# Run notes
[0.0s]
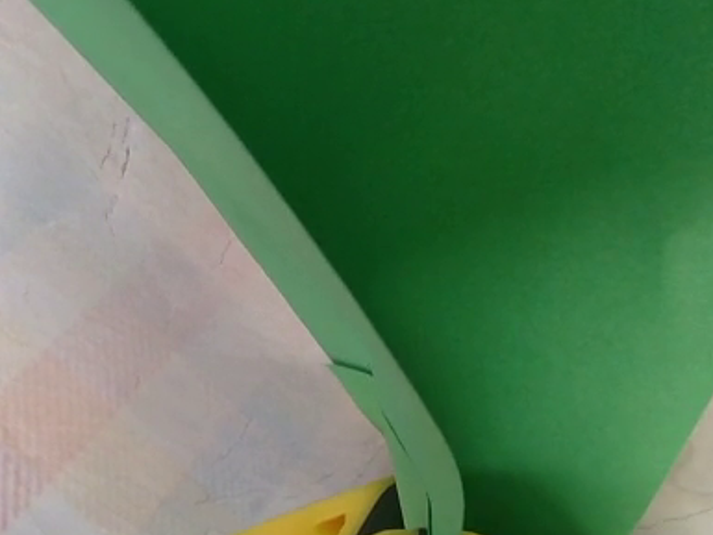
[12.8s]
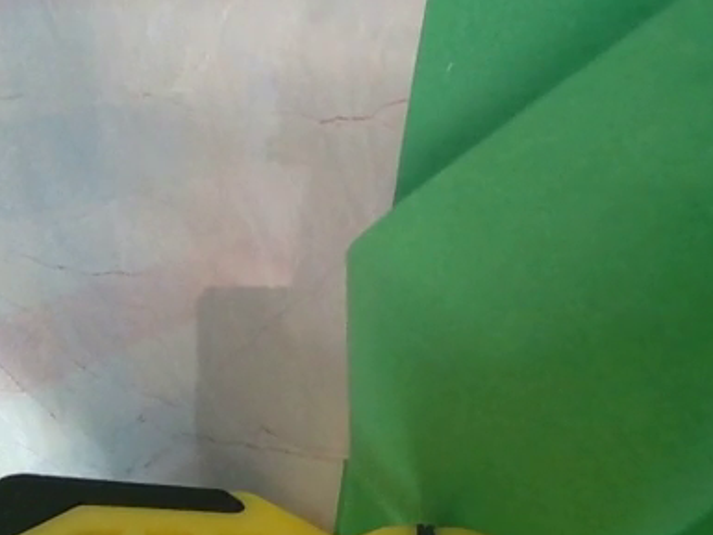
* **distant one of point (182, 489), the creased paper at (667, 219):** point (182, 489)
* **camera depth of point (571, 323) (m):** 0.07
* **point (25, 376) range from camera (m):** 0.19
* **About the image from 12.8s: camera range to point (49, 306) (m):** 0.17
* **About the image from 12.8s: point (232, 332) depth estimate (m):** 0.13
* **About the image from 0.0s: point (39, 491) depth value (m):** 0.37
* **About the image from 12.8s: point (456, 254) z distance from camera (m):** 0.08
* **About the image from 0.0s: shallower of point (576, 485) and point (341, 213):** point (341, 213)
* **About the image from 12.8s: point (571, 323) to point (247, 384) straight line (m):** 0.07
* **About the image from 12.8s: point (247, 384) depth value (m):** 0.13
